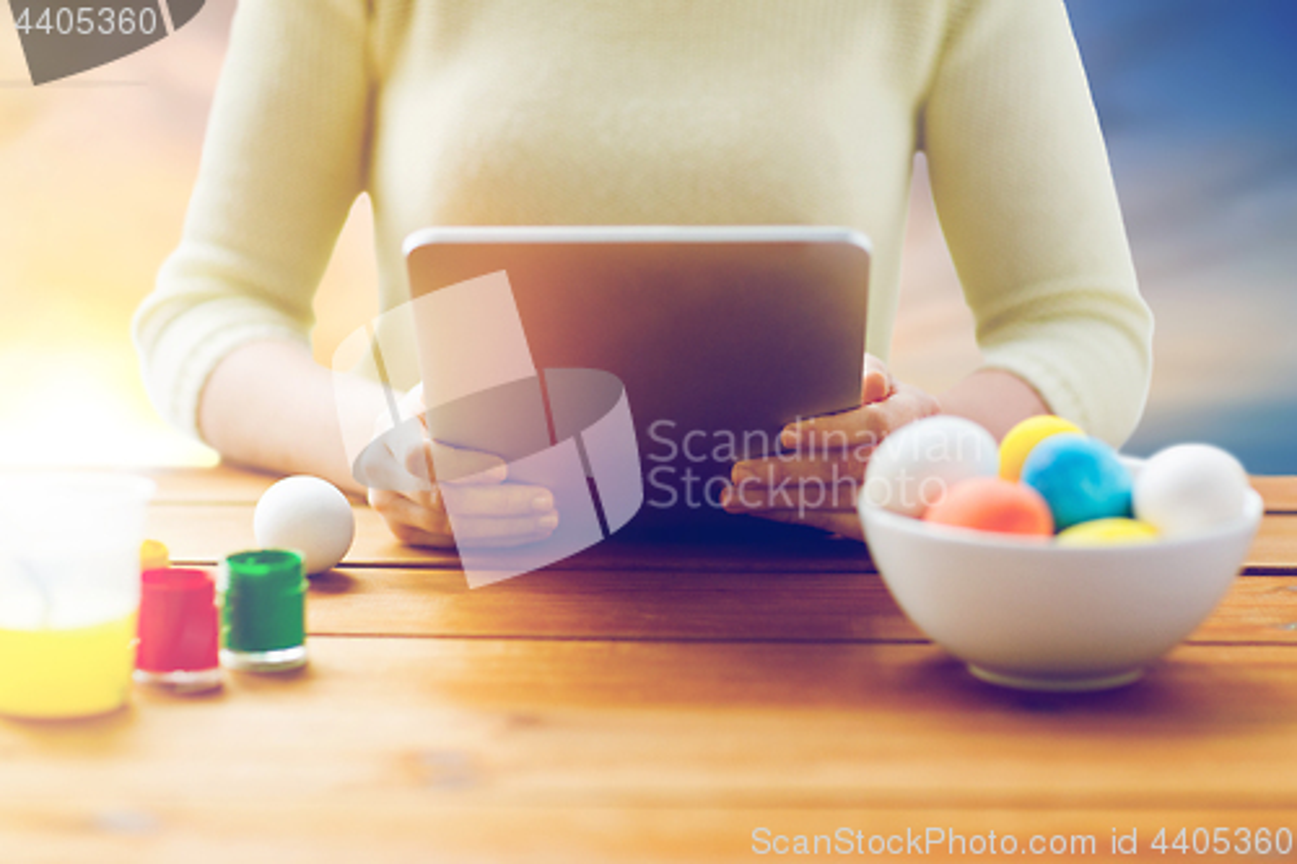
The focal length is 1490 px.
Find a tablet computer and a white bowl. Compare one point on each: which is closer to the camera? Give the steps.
Tablet computer: pixel (675, 336), depth ≈ 74.0 cm
White bowl: pixel (1054, 595), depth ≈ 58.1 cm
Compare the depths: 58.1 < 74.0
Closer to the camera: white bowl
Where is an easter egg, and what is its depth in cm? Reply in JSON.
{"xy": [927, 463], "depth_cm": 64.8}
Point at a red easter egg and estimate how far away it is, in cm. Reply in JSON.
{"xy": [992, 507], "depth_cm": 60.2}
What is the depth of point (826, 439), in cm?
82.1
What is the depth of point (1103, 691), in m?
0.625
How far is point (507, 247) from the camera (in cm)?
70.0
